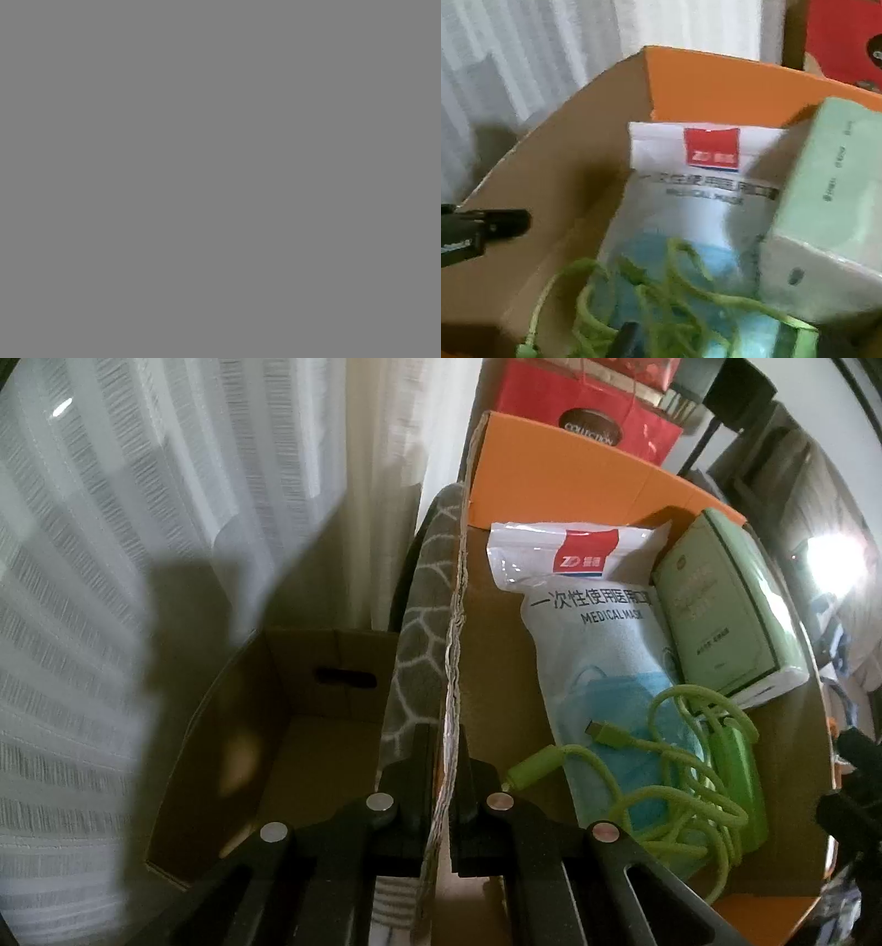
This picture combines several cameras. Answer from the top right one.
For point (830,353) versus the orange cardboard box seen at (777,81), closer to the camera is point (830,353).
The 3D distance between the medical mask pack seen at (690,194) and the pale green tissue pack seen at (840,212) comes to 130 mm.
Relative to the camera, point (569,6) sits at a depth of 362 mm.
The camera is separated from the pale green tissue pack seen at (840,212) by 163 mm.
The z-distance from the camera to the medical mask pack seen at (690,194) is 277 mm.
Point (853,111) is at a depth of 215 mm.
